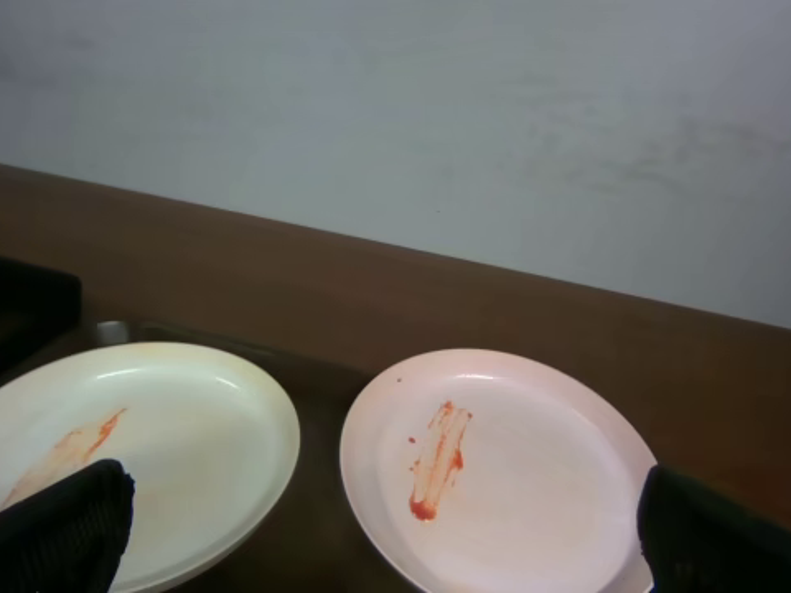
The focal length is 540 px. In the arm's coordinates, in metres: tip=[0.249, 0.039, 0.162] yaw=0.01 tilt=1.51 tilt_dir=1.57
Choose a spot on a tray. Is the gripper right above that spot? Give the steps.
Tray: at (30, 295)
Going straight down, the gripper lands: below the image
Error right in the image ≈ -0.260 m
Error up in the image ≈ 0.298 m
Image right, in the arm's axes = (cos(yaw), sin(yaw)) = (cos(0.01), sin(0.01)) = (1.000, 0.010)
Image up, in the arm's axes = (-sin(yaw), cos(yaw)) = (-0.010, 1.000)
Move = error right · image right + error up · image up = -0.260 · (1.000, 0.010) + 0.298 · (-0.010, 1.000) = (-0.263, 0.295) m
Goal = tip + move = (0.249, 0.039) + (-0.263, 0.295) = (-0.014, 0.334) m
Length of the move = √((-0.263)² + 0.295²) = 0.395 m
Lined up (within 0.02 m)? 0.395 ≥ 0.02, so no
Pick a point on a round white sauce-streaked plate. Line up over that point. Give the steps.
Round white sauce-streaked plate: at (488, 447)
Going straight down, the gripper lands: below the image
Error right in the image ≈ 0.086 m
Error up in the image ≈ 0.188 m
Image right, in the arm's axes = (cos(yaw), sin(yaw)) = (cos(0.01), sin(0.01)) = (1.000, 0.010)
Image up, in the arm's axes = (-sin(yaw), cos(yaw)) = (-0.010, 1.000)
Move = error right · image right + error up · image up = 0.086 · (1.000, 0.010) + 0.188 · (-0.010, 1.000) = (0.084, 0.189) m
Goal = tip + move = (0.249, 0.039) + (0.084, 0.189) = (0.333, 0.228) m
Length of the move = √(0.084² + 0.189²) = 0.207 m
Lined up to begin with (within 0.02 m)? 0.207 ≥ 0.02, so no
